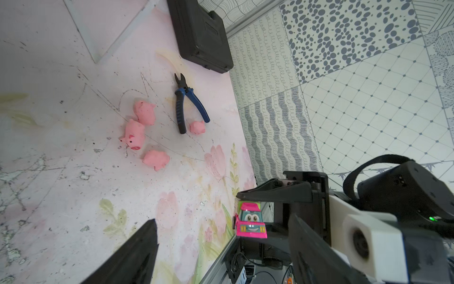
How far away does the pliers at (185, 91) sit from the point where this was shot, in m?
Relative to the camera, the pliers at (185, 91) sits at a depth of 0.427m.

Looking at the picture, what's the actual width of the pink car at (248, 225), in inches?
For the pink car at (248, 225), the width is 1.1in.

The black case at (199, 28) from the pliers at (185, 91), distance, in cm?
A straight line from the black case at (199, 28) to the pliers at (185, 91) would be 17.8cm long.

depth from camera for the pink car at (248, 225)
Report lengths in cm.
Relative to the camera, the pink car at (248, 225) sits at a depth of 15.6cm.

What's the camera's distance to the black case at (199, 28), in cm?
Measured from the camera, the black case at (199, 28) is 45.2cm away.

